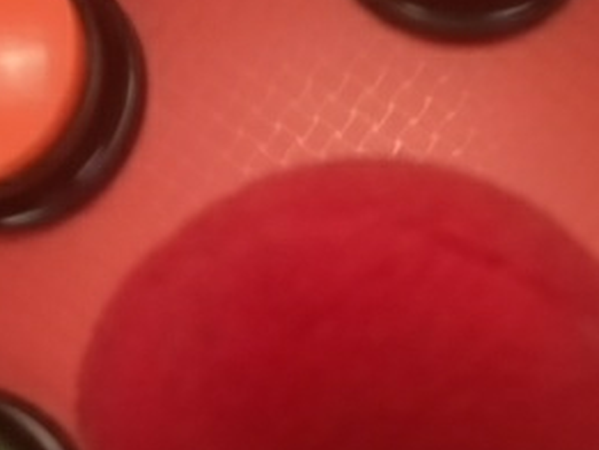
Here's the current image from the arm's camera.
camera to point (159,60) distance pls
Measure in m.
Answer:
0.247 m
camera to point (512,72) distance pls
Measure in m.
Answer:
0.235 m
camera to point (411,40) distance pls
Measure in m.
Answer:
0.239 m
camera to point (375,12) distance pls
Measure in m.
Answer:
0.241 m
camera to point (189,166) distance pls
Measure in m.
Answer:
0.241 m
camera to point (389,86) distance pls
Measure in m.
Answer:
0.238 m
